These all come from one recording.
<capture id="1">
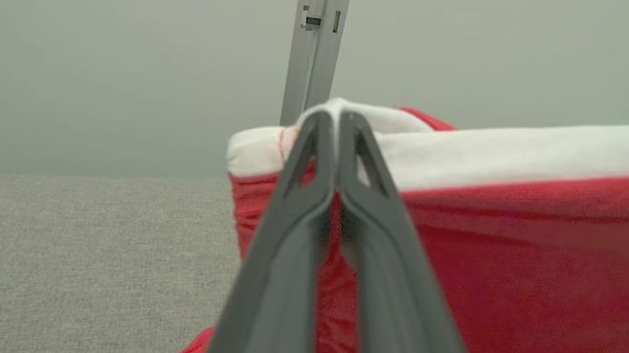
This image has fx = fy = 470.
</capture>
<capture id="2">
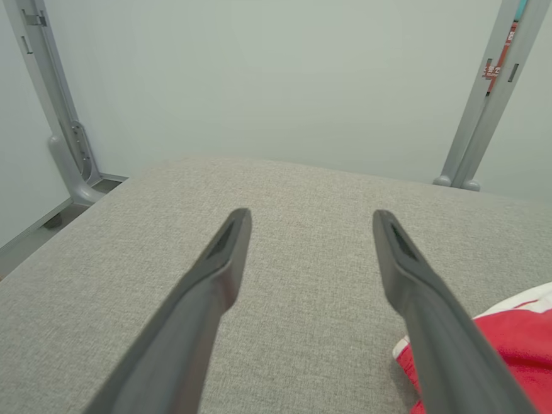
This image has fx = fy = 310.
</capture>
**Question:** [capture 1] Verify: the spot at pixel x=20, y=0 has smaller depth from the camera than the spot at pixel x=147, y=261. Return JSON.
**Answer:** {"answer": false}

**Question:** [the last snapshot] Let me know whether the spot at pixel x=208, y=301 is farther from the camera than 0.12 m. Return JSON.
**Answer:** {"answer": false}

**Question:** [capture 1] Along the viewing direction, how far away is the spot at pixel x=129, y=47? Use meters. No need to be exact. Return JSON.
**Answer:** {"answer_m": 0.66}

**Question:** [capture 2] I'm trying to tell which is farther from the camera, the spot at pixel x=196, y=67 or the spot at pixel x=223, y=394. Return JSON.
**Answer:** {"answer": "spot at pixel x=196, y=67"}

